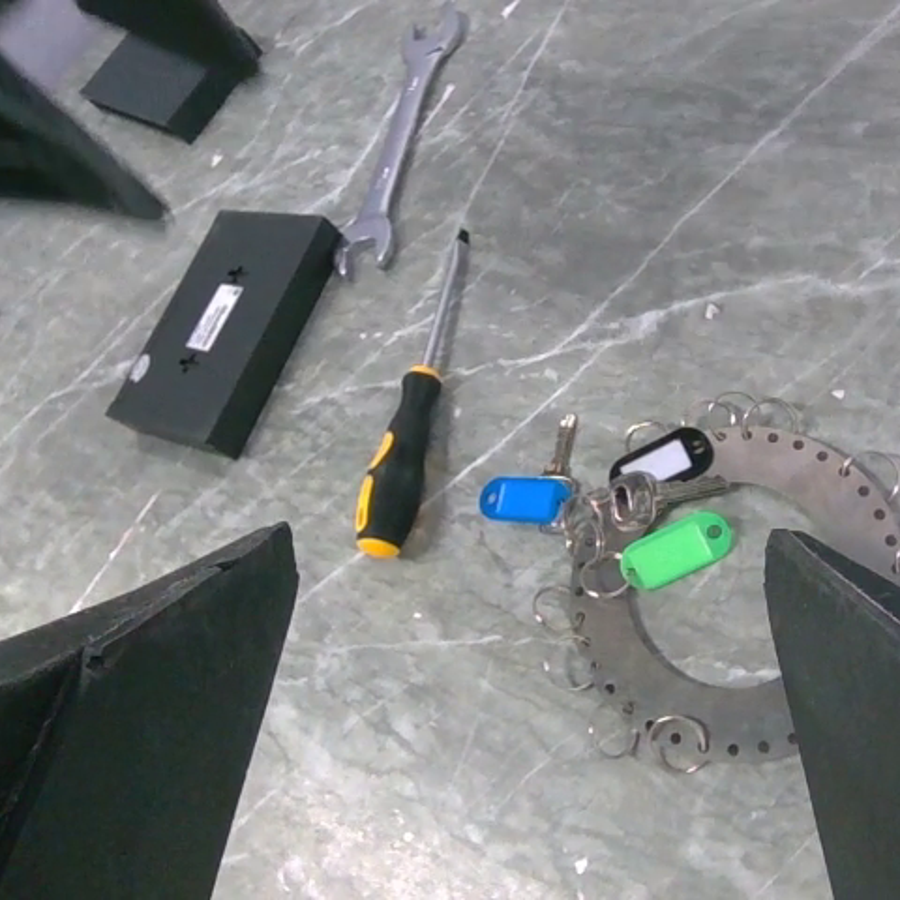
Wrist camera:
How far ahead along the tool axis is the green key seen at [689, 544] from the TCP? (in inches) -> The gripper's remaining advance to be level with the green key seen at [689, 544] is 4.2 inches.
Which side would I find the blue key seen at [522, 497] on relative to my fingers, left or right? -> The blue key seen at [522, 497] lies to the gripper's left.
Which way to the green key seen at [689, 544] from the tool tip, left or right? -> The lateral correction needed for the green key seen at [689, 544] is to the right.
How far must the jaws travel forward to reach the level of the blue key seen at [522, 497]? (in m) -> For the fingertips to be even with the blue key seen at [522, 497], the arm must advance 0.147 metres.
